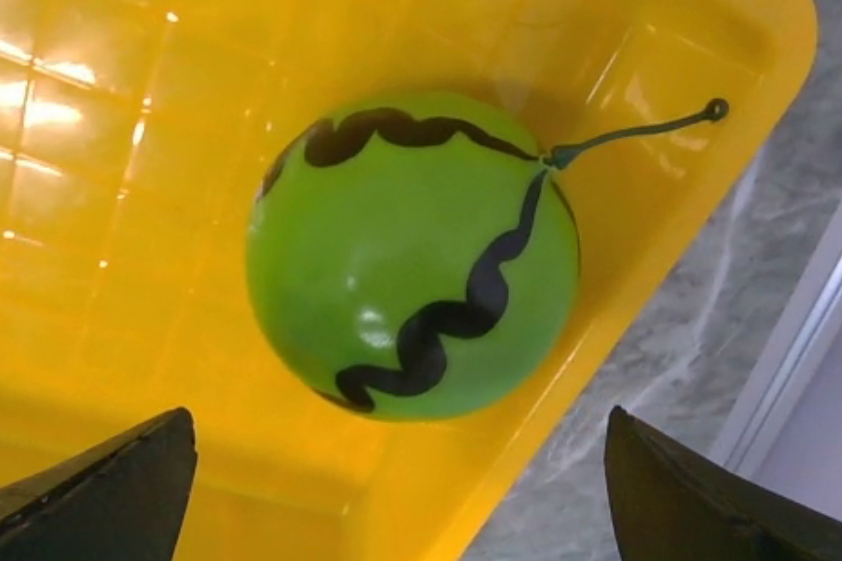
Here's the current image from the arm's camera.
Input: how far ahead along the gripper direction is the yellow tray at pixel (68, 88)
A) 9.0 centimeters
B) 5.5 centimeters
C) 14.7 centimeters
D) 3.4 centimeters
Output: A) 9.0 centimeters
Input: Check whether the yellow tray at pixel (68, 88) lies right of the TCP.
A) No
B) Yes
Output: A) No
